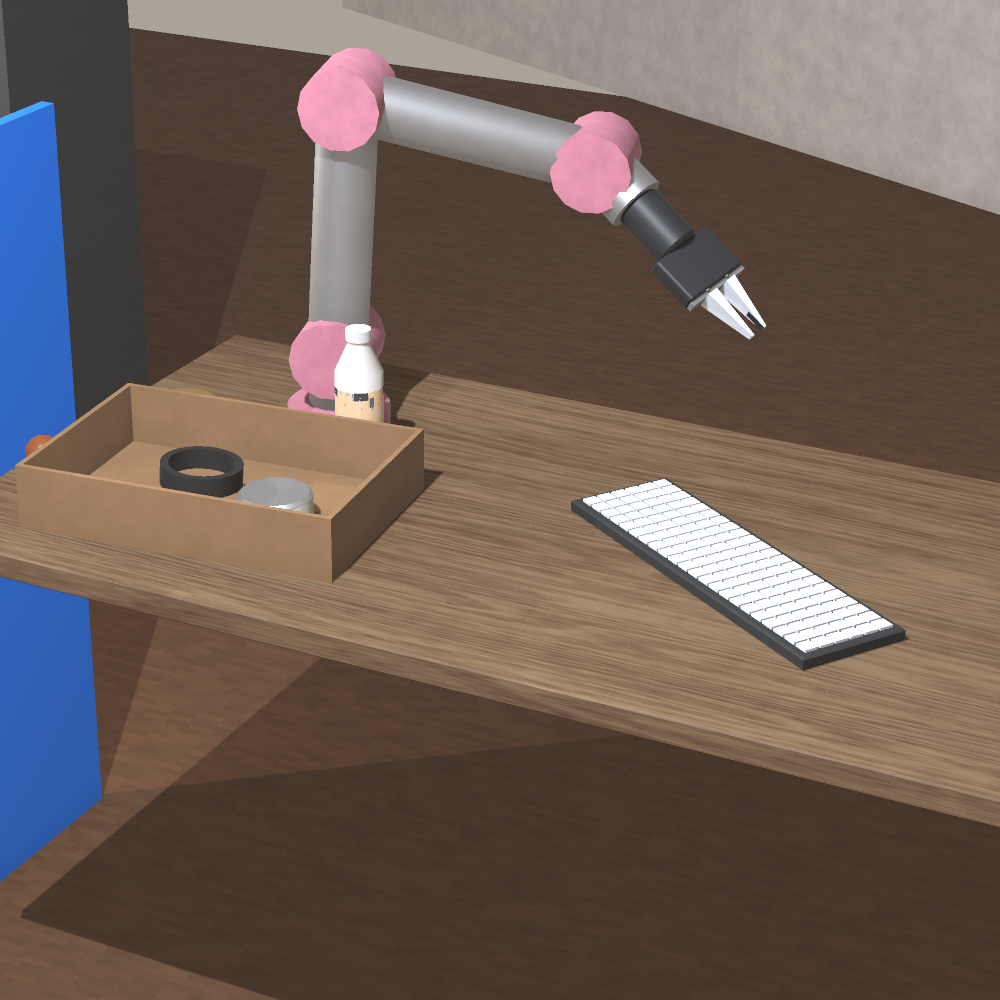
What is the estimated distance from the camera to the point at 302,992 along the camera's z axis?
10.883 ft

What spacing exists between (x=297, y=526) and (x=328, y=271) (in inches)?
16.02

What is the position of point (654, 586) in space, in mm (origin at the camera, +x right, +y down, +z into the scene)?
(164, 92, 2633)

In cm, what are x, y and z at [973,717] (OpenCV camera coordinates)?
(45.6, 21.0, 238.4)

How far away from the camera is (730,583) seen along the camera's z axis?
8.541ft

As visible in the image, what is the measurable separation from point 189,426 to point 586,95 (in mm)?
4616

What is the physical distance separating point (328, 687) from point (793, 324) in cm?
195.3

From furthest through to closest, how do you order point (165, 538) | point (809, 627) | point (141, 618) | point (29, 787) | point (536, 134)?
point (141, 618)
point (29, 787)
point (536, 134)
point (165, 538)
point (809, 627)

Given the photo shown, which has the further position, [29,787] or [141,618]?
[141,618]

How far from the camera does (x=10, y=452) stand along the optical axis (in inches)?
132.65

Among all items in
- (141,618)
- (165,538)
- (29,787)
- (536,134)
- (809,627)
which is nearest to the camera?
(809,627)

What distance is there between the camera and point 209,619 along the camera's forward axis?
102.06 inches

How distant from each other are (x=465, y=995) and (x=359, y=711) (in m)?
0.784

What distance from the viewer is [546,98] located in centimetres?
733.1

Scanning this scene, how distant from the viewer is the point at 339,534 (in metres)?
2.632

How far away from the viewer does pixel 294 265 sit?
5967 millimetres

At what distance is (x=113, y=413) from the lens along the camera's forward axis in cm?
290.8

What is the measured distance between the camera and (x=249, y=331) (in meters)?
5.562

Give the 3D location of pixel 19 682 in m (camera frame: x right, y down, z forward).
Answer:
(-0.679, 0.258, 3.497)

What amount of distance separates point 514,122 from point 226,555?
617 millimetres

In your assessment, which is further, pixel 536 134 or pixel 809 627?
pixel 536 134

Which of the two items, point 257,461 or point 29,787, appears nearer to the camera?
point 257,461

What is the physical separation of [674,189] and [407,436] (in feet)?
12.555
